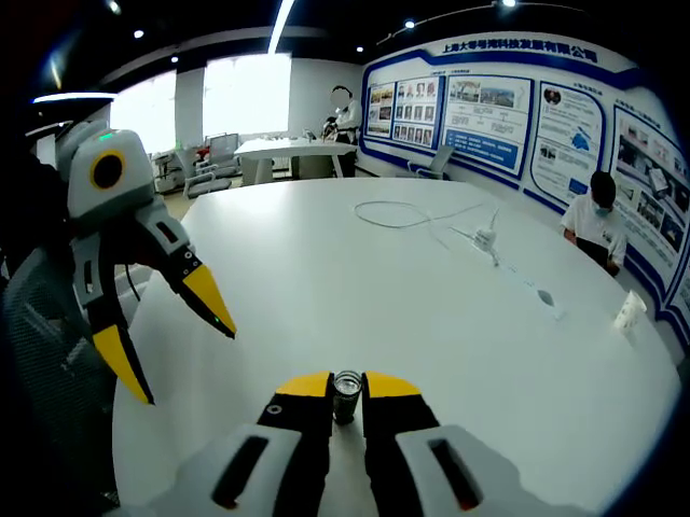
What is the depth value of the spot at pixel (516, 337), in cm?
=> 21.2 centimeters.
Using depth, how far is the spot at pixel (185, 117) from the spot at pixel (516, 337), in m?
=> 5.043 meters
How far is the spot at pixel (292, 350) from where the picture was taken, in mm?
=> The camera is 195 millimeters from the spot at pixel (292, 350).
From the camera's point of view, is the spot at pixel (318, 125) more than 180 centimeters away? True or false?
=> true
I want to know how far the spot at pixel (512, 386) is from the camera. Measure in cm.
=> That's 16.0 centimeters.
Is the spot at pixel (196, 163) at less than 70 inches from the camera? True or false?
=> false
